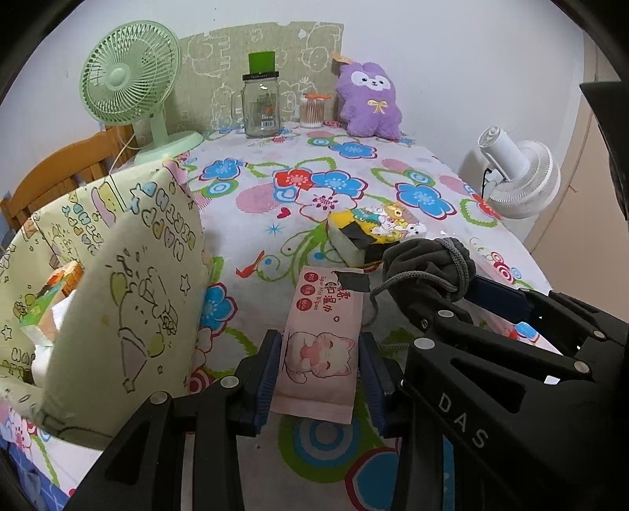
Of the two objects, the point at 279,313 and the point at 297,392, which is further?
the point at 279,313

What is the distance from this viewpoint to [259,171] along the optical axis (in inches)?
12.20

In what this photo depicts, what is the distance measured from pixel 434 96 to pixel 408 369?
739 millimetres

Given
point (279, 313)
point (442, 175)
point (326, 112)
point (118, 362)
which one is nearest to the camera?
point (118, 362)

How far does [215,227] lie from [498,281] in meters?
0.262

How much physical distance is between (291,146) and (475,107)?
62.2 centimetres

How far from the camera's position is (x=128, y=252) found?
0.075 metres

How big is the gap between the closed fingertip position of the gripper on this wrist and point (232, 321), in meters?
0.064

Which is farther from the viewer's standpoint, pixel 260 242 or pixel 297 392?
pixel 260 242

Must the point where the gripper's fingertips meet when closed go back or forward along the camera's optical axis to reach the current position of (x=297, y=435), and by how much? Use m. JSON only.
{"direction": "back", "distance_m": 0.020}

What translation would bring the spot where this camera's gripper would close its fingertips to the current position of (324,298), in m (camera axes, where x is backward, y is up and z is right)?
(-0.006, 0.021, 0.005)

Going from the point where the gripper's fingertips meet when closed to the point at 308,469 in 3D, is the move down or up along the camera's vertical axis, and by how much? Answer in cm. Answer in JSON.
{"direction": "down", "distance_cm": 6.8}

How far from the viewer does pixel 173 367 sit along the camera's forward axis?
0.102 metres

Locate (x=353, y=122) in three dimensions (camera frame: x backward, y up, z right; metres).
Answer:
(-0.424, 0.314, 0.075)

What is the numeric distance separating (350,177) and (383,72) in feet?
1.265

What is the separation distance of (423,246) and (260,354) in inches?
4.38

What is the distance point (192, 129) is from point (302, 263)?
1.873 ft

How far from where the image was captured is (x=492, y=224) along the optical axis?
0.252 meters

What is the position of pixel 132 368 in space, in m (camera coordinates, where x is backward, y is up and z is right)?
(-0.068, -0.036, -0.071)

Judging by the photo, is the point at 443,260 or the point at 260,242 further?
the point at 260,242

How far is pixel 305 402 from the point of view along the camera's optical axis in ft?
0.342

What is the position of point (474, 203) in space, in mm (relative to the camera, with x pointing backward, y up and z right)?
(-283, 102, 225)

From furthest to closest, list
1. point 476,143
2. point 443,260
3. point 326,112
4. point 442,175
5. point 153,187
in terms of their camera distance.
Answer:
point 476,143
point 326,112
point 442,175
point 443,260
point 153,187

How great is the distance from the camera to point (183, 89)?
1.303 ft

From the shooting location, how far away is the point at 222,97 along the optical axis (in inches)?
17.46

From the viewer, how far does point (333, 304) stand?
0.439 ft

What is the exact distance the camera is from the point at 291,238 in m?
0.215
